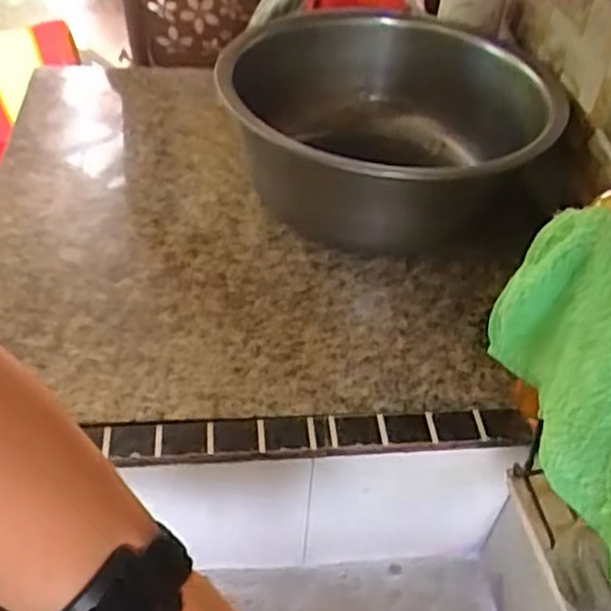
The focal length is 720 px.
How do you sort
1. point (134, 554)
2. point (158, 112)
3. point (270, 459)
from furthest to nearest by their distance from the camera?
point (158, 112) → point (270, 459) → point (134, 554)

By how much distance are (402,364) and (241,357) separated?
143 millimetres

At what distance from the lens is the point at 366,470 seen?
0.59 metres

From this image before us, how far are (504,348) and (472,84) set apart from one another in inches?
18.96

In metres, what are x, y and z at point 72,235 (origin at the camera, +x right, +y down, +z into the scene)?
(-0.237, -0.071, 0.731)

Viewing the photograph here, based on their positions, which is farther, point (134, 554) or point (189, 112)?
point (189, 112)

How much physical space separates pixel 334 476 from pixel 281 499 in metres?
0.06

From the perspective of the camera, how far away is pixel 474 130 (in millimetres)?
889

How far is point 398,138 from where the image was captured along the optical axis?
0.85m

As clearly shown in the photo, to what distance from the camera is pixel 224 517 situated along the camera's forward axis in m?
0.63

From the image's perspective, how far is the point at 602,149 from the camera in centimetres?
66.9

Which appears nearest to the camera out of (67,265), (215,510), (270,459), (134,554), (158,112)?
(134,554)

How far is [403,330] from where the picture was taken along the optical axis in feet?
2.18

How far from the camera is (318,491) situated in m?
0.60

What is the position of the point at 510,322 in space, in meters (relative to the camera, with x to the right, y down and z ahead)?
(0.118, 0.010, 0.417)

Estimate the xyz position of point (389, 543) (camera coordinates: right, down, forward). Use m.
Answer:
(0.081, 0.227, 0.678)

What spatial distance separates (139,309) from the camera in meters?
0.66

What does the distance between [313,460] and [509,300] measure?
0.762 feet

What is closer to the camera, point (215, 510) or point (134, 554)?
point (134, 554)

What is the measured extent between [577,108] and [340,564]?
0.49 meters

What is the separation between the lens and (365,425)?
582mm

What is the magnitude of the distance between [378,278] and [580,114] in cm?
24.2

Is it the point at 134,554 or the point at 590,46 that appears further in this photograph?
the point at 590,46
